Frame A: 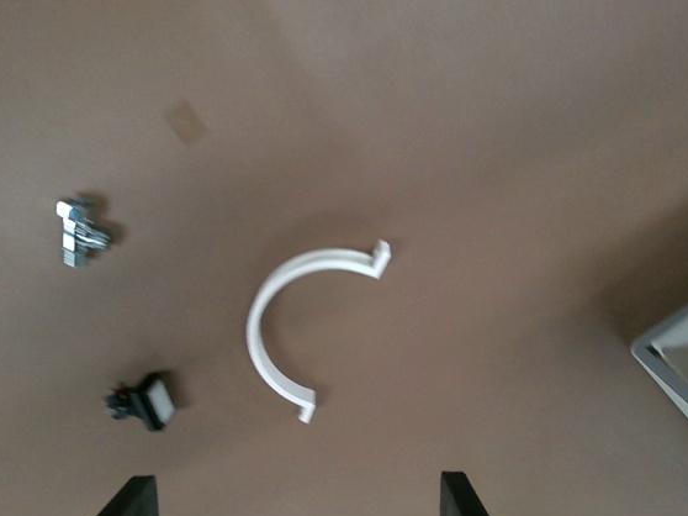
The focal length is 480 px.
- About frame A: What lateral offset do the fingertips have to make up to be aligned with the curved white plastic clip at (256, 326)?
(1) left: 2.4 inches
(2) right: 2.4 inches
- (1) left: 2.4 inches
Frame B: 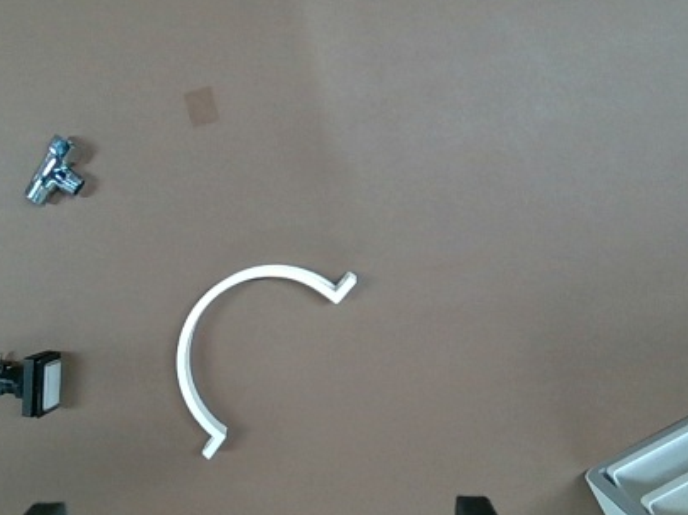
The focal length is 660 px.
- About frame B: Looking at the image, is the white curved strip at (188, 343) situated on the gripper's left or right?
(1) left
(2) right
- (1) left
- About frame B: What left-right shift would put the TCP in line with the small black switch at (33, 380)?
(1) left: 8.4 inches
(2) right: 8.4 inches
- (1) left: 8.4 inches
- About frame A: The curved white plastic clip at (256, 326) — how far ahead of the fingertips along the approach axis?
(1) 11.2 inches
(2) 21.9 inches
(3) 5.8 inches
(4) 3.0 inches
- (1) 11.2 inches
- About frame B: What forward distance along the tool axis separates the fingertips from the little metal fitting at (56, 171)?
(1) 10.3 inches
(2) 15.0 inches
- (2) 15.0 inches
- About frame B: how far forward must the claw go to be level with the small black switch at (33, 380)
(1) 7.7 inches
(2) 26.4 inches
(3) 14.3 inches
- (3) 14.3 inches
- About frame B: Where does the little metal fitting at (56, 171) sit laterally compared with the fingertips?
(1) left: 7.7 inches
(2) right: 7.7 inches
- (1) left: 7.7 inches
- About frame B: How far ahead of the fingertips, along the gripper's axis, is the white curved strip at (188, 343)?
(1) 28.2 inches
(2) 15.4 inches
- (2) 15.4 inches
